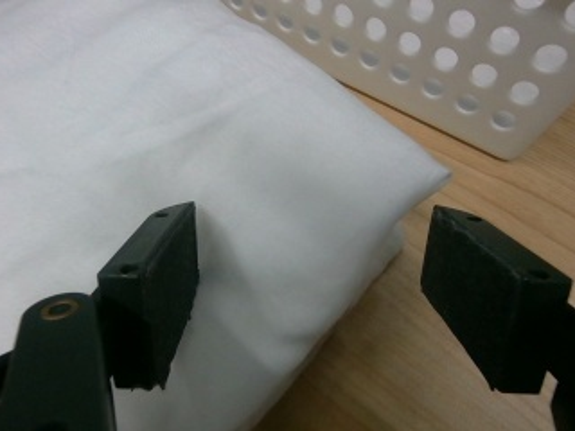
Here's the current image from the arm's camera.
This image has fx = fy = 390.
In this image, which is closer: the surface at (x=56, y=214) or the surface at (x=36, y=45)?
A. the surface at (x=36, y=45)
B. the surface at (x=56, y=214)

B. the surface at (x=56, y=214)

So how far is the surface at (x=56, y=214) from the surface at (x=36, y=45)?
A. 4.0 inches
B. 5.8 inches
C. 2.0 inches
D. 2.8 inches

A. 4.0 inches

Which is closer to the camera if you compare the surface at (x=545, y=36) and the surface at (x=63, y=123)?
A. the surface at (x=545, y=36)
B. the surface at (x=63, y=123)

A. the surface at (x=545, y=36)

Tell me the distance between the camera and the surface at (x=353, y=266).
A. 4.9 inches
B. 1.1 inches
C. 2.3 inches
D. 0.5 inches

A. 4.9 inches

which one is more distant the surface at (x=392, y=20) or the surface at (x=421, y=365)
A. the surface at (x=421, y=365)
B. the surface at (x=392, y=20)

B. the surface at (x=392, y=20)

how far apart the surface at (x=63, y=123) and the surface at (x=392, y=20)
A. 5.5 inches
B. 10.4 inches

A. 5.5 inches

